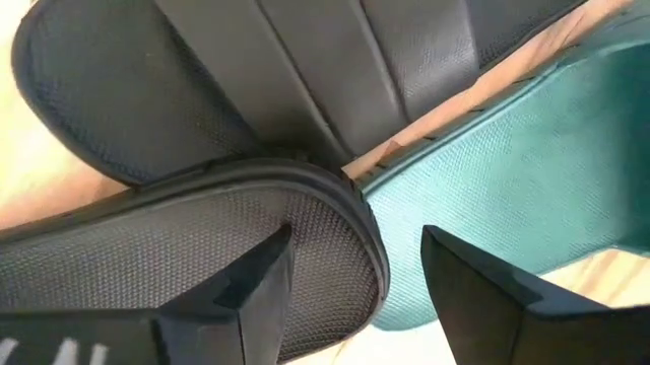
After turning the image 90 degrees counterclockwise, is the green slide near (529,181) above or below the black slide near (269,197)? above
Should someone behind the camera, looking the same way, grab the green slide near (529,181) with their left or right hand to avoid reaching across their body? right
In a nearest-first ordering of the green slide near (529,181) and the black slide near (269,197) by distance from the camera, would placing the black slide near (269,197) second be wrong or correct? wrong
